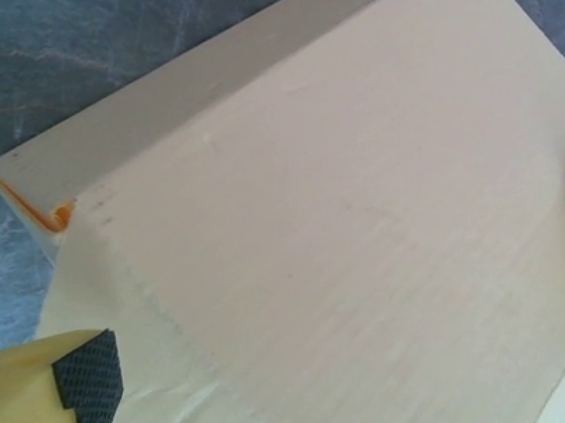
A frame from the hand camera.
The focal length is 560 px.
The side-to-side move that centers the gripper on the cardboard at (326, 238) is 7 millimeters to the left.
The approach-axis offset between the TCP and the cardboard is 33 millimeters.
